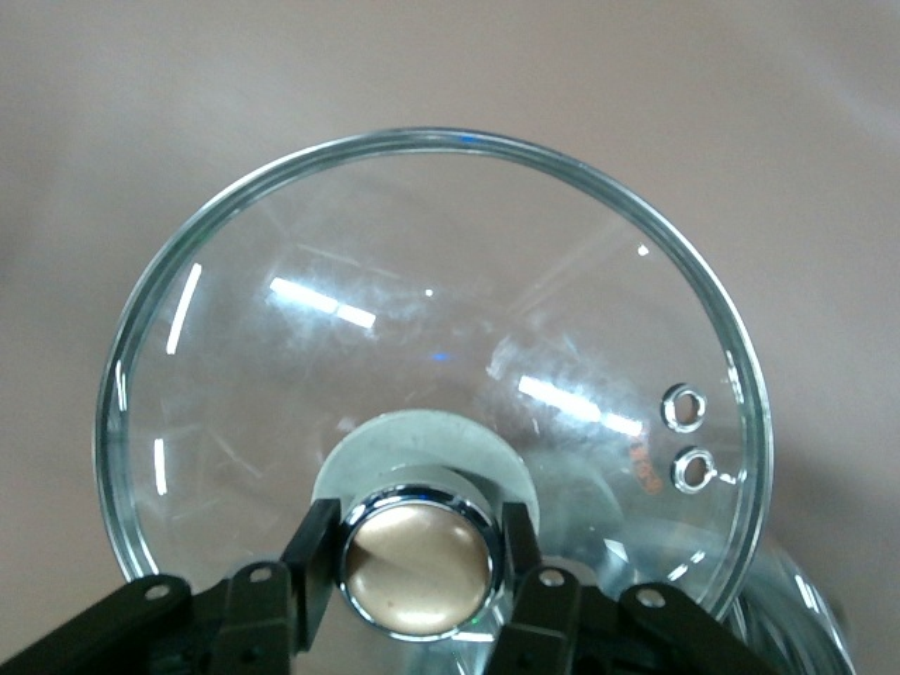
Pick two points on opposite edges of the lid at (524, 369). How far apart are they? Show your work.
Real span ≈ 23.4 cm
Endpoints: (112, 349), (761, 381)
Span in the image = √((761 - 112)² + (381 - 349)²) = 650 px
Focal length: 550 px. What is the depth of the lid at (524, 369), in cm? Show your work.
Distance = focal length × real span / span in the image = 550 × 23.4 / 650 = 19.8 cm
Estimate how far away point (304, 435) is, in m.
0.22
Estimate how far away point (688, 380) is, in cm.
21.3
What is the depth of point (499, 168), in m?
0.20
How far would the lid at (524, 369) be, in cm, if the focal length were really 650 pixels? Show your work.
Distance = focal length × real span / span in the image = 650 × 23.4 / 650 = 23.4 cm
